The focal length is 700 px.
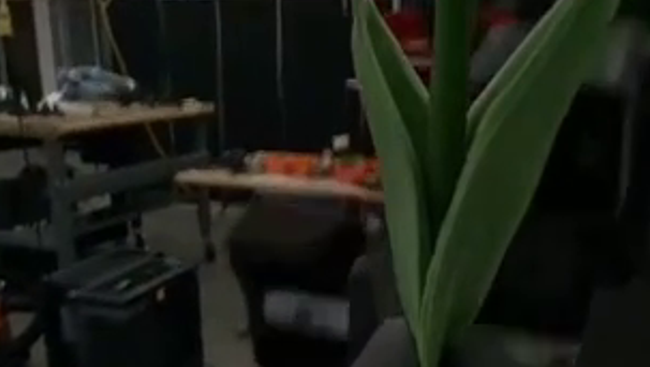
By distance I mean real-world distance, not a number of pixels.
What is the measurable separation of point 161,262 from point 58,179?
1142mm

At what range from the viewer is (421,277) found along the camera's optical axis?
9.4 centimetres

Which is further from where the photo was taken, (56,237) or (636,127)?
(56,237)

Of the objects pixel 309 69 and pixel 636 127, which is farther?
pixel 309 69

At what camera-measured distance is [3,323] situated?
9.414 feet

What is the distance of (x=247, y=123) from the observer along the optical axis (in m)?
4.91

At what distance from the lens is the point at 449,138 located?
0.306 feet

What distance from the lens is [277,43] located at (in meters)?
4.90

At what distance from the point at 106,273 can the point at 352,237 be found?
8.648ft

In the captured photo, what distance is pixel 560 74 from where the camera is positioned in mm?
90

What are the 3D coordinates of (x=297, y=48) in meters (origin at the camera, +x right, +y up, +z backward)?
(-0.182, 0.921, -4.878)

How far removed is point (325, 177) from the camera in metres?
3.17

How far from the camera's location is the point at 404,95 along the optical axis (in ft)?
0.32

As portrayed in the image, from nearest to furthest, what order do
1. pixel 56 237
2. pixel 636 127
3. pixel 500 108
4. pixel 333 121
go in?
pixel 500 108, pixel 636 127, pixel 56 237, pixel 333 121

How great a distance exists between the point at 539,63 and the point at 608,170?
102 mm

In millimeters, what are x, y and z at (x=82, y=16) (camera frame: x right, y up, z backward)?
(-1792, 1235, -5385)

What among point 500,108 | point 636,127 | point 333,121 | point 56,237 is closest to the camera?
point 500,108

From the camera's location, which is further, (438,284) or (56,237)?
(56,237)

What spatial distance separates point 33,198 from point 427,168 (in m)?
4.12

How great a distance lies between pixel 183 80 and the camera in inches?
198.99

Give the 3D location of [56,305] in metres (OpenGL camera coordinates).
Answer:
(-0.969, -0.446, -2.556)

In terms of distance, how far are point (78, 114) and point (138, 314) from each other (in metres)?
1.79

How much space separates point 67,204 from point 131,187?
1.378ft
